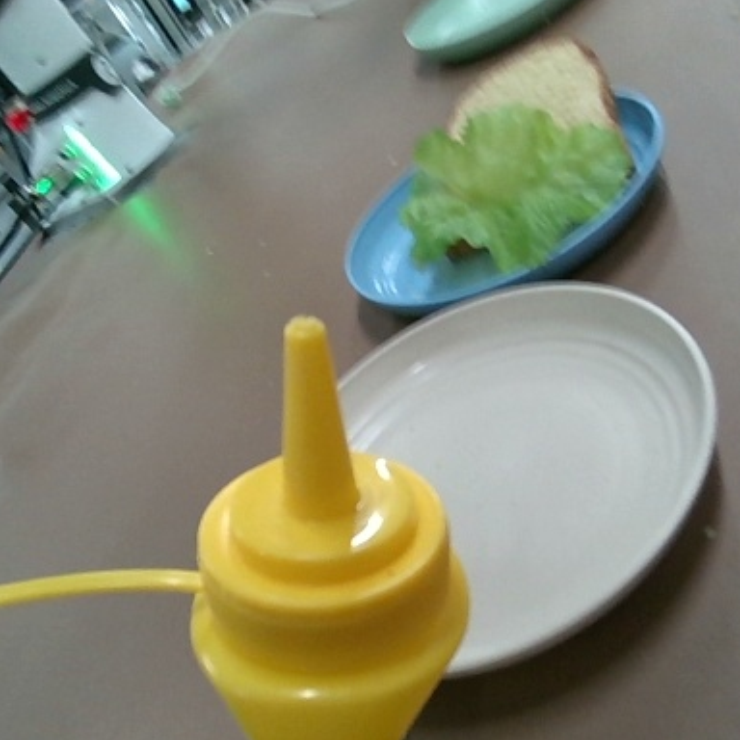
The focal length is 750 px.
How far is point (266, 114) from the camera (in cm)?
89.8
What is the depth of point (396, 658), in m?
0.111
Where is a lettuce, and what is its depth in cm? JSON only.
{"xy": [503, 189], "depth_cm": 41.6}
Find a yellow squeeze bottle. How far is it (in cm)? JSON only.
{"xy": [332, 600], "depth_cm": 10.5}
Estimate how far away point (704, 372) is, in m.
0.265
